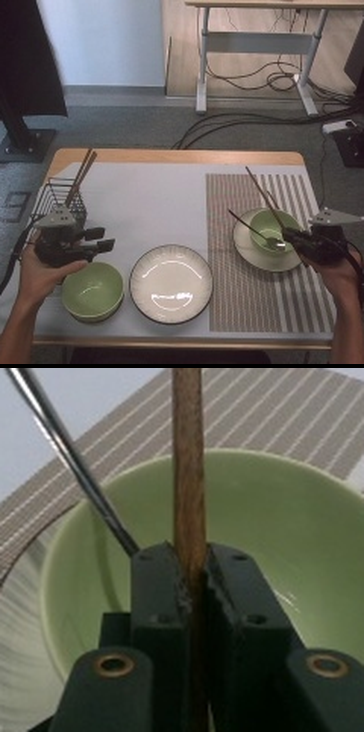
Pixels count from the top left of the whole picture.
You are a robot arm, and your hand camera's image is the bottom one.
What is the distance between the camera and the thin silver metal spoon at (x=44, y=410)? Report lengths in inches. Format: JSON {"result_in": 6.8}
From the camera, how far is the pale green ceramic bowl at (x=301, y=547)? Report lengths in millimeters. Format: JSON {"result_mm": 204}
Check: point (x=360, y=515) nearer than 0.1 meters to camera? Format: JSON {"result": false}
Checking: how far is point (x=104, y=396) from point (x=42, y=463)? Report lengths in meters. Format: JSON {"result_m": 0.074}
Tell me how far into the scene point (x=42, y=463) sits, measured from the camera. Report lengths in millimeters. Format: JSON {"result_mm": 297}
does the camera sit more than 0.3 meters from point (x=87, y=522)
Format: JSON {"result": false}
